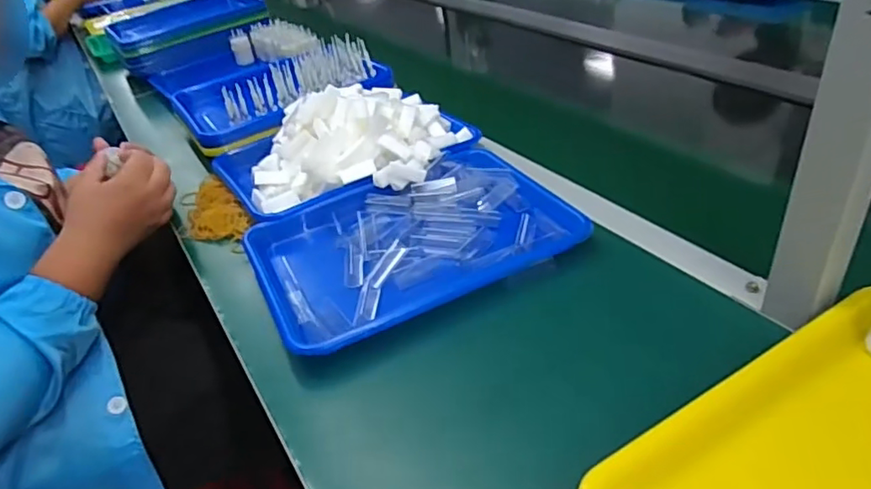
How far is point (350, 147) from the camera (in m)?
0.784
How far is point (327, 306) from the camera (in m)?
0.645
